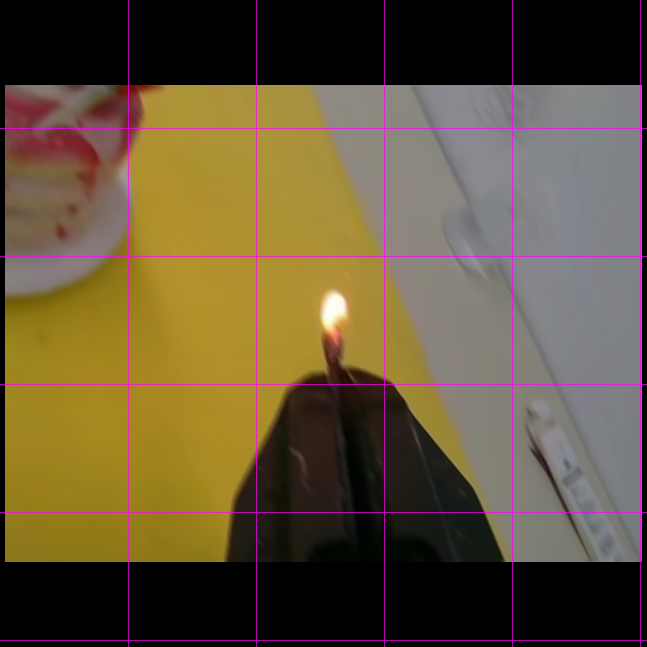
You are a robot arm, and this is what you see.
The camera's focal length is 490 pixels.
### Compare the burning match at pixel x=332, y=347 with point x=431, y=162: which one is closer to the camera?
That would be the burning match at pixel x=332, y=347.

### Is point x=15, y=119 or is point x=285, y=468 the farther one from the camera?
Point x=15, y=119.

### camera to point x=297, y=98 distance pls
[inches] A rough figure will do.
It's 15 inches away.

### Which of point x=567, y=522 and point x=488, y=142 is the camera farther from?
Farther: point x=488, y=142

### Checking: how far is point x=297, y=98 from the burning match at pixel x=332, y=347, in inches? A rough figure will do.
That's roughly 13 inches.

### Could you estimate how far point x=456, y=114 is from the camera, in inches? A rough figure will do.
About 24 inches from the camera.

